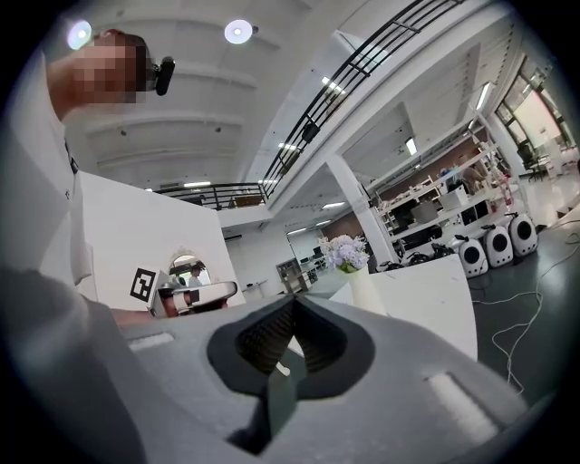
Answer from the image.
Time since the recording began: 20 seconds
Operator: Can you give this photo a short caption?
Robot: Gripper view of a bright, two-level workshop
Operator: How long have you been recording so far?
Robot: 20 seconds
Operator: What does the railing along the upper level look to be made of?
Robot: It looks like dark-painted metal.
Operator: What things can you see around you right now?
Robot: I can see a person wearing a head-mounted device, a vase of flowers, a black-and-white marker, cluttered shelves, some white and black units on the floor, loose cables and a railed upper level.
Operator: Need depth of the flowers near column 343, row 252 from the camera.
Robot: The camera is 0.36 m from the flowers near column 343, row 252.
